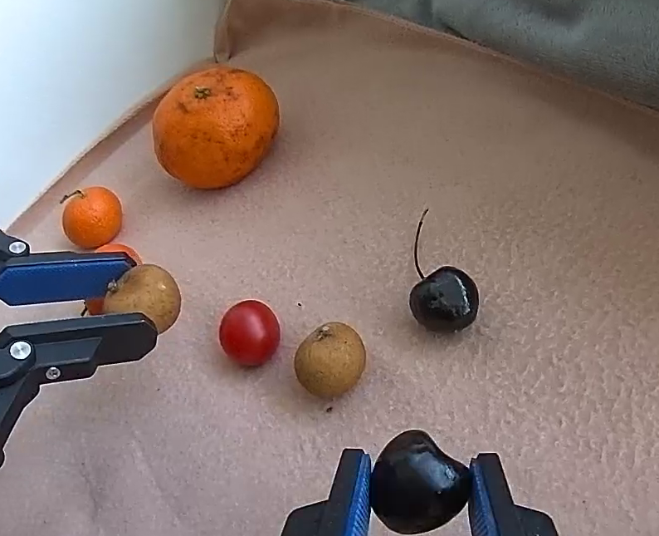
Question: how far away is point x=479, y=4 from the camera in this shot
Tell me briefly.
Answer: Relative to the camera, point x=479, y=4 sits at a depth of 26.5 centimeters.

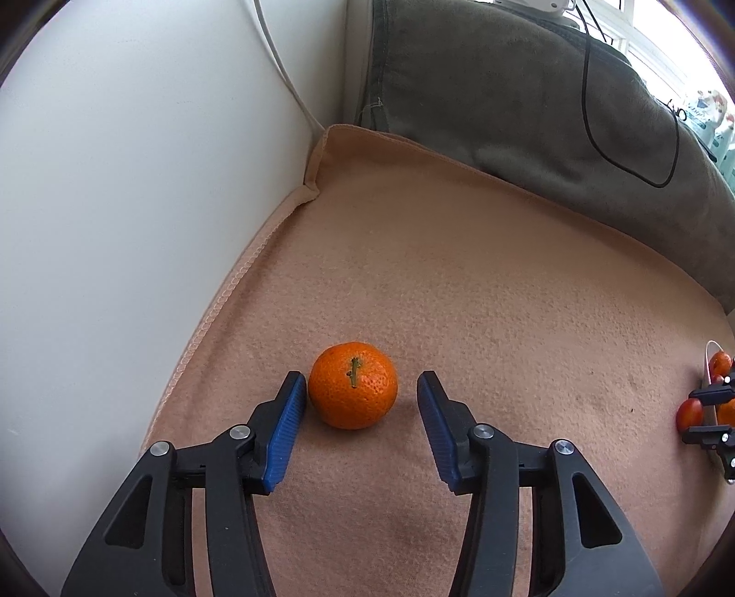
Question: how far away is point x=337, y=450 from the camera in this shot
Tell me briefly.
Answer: Relative to the camera, point x=337, y=450 sits at a depth of 10.7 centimeters.

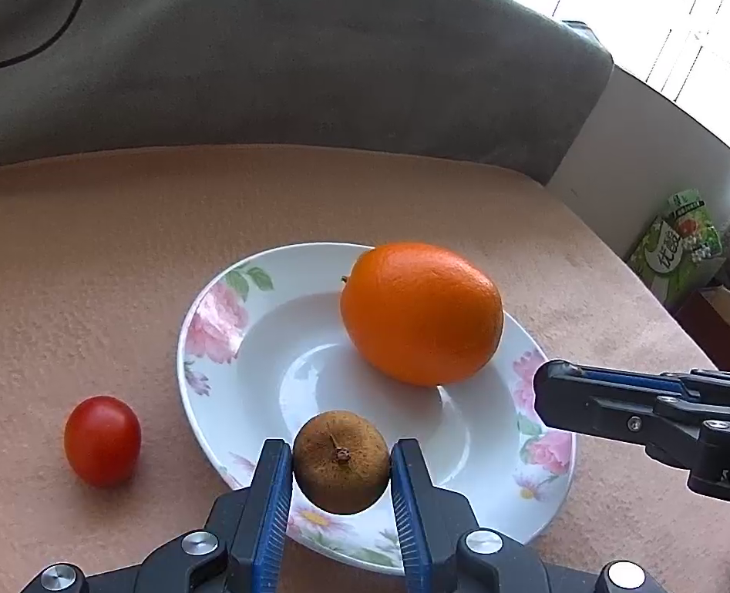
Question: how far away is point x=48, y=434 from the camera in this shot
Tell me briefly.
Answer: Relative to the camera, point x=48, y=434 sits at a depth of 15.5 centimeters.

